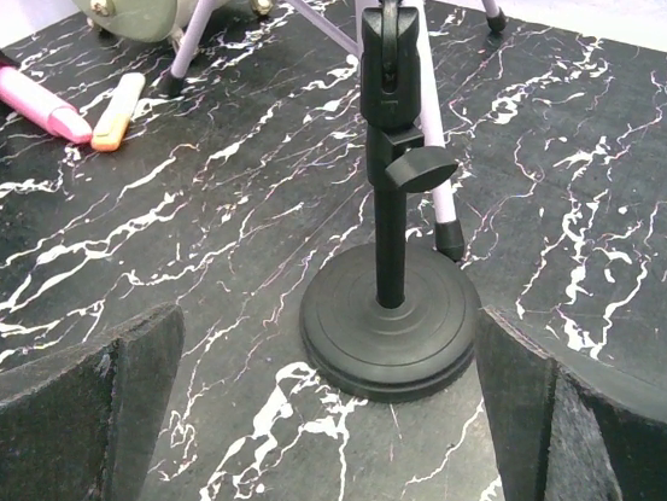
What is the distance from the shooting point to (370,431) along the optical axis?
28.2 cm

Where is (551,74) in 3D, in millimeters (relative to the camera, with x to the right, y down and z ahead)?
(215, -174, 506)

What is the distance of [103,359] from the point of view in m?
0.10

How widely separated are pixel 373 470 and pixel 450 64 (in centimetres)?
41.5

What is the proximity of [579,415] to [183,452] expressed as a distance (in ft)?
0.82

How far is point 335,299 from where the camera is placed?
1.053ft

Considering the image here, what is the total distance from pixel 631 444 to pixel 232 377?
27.0 centimetres

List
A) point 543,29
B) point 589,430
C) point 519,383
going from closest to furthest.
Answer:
point 589,430
point 519,383
point 543,29

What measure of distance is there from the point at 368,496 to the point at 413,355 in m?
0.08

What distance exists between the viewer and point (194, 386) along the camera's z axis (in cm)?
31.1

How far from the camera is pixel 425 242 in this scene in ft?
1.22

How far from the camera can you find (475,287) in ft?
1.12

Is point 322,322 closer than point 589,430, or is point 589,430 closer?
point 589,430

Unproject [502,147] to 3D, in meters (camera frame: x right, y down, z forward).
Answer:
(0.143, -0.086, 0.436)

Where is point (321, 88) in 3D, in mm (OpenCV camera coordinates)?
(-11, -160, 520)

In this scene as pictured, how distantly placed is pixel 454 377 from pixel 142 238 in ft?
0.82

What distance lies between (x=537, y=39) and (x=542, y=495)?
0.56 metres

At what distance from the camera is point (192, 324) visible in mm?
342

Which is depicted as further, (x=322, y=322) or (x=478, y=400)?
(x=322, y=322)

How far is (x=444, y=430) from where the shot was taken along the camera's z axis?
0.917 ft

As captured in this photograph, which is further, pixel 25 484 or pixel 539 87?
pixel 539 87

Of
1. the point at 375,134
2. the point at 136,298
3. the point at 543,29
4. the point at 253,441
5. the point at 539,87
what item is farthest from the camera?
the point at 543,29

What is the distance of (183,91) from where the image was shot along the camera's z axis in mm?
537
